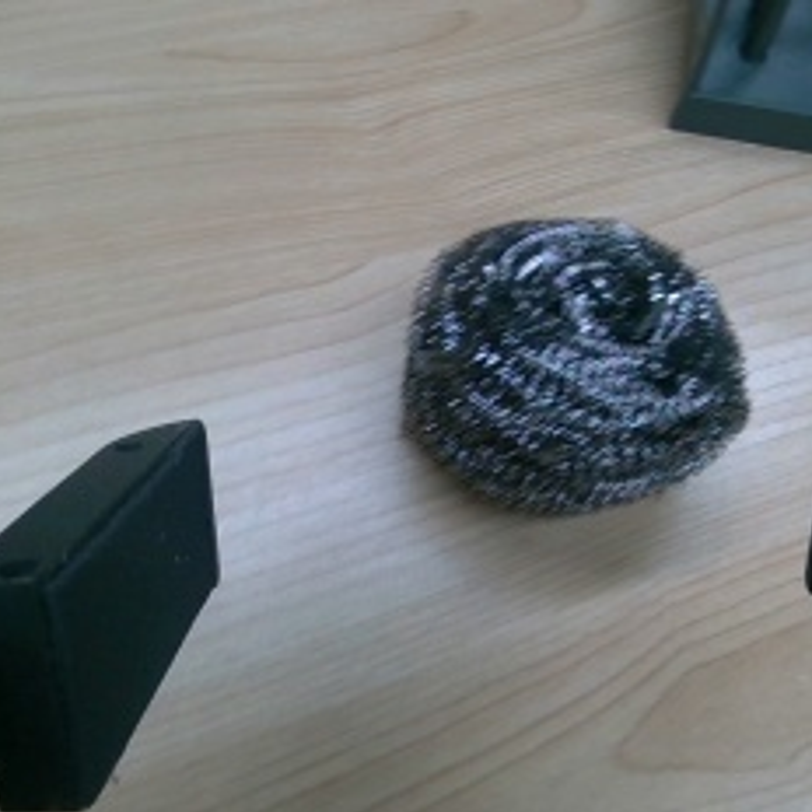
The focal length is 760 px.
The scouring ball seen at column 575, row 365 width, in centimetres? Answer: It's about 6.6 centimetres across.
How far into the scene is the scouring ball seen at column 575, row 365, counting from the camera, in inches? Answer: 5.5 inches or so.
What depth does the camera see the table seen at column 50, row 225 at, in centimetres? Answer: Approximately 19.5 centimetres.
